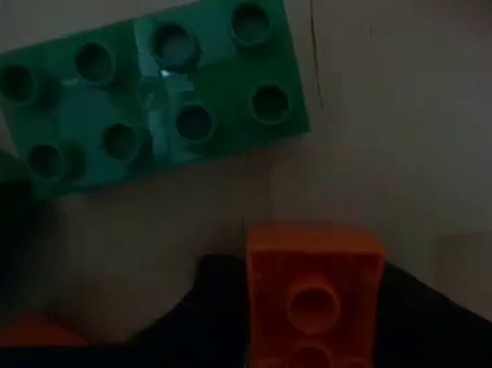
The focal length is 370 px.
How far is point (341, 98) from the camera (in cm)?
8.8
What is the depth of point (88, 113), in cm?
7.8
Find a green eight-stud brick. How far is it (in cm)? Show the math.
Pixel: (150, 97)
Opposite edges: (10, 131), (295, 55)
Span in pixels = √((295 - 10)² + (131 - 55)²) = 295 px
Real span ≈ 6.3 cm
Depth = focal length × real span / span in pixels = 370 × 6.3 / 295 = 7.9 cm
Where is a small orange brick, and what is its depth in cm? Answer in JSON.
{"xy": [315, 267], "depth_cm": 8.2}
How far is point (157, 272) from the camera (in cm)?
9.9
